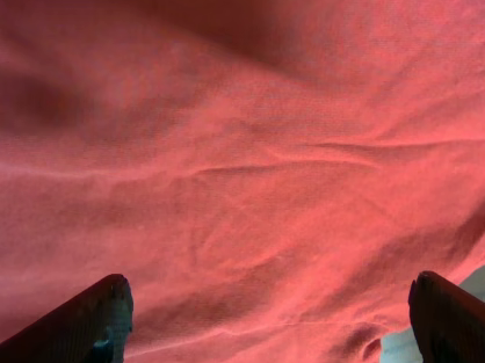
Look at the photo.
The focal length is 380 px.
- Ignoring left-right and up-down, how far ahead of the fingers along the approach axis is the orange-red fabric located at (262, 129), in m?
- 0.074 metres
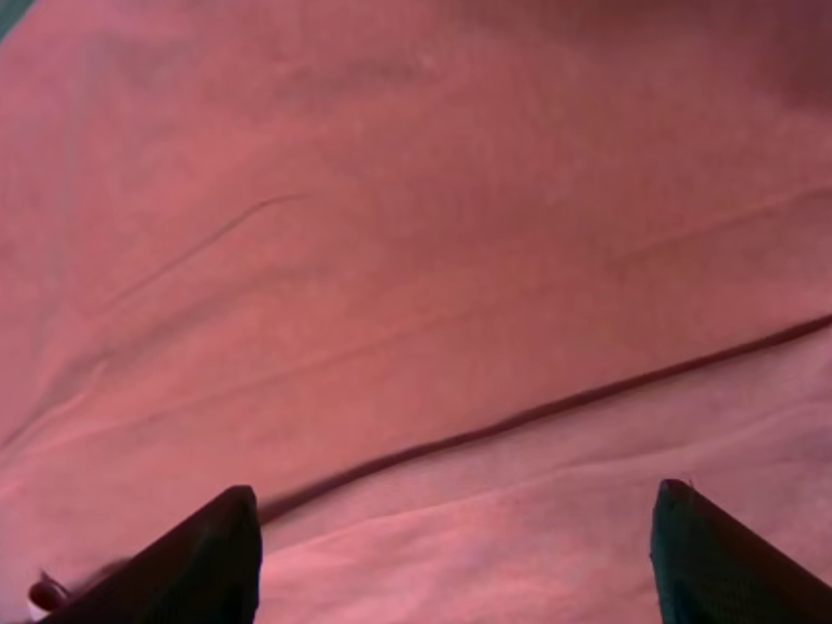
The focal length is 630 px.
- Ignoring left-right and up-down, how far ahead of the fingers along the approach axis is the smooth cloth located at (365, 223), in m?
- 0.147 metres
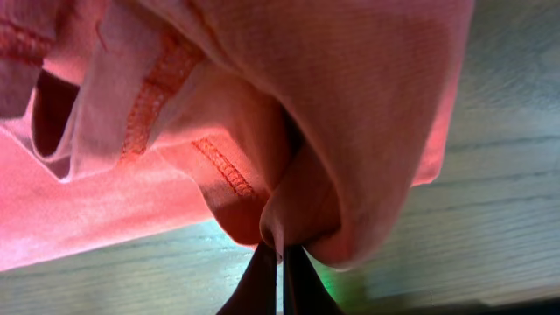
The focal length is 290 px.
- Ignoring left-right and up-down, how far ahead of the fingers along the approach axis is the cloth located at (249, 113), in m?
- 0.016 metres
